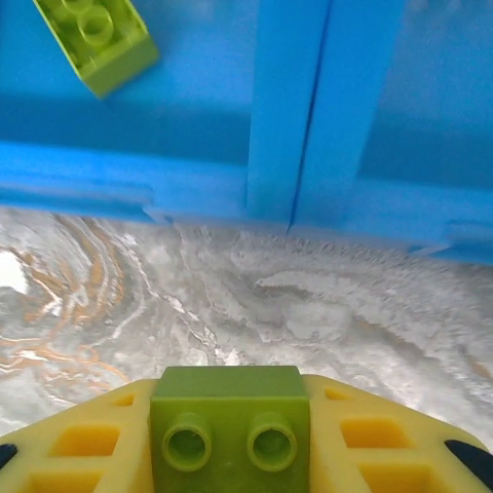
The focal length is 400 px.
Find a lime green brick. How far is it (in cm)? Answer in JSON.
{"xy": [230, 425], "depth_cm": 7.3}
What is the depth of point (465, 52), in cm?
15.7
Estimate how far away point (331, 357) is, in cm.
15.5
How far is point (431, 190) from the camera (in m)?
0.101
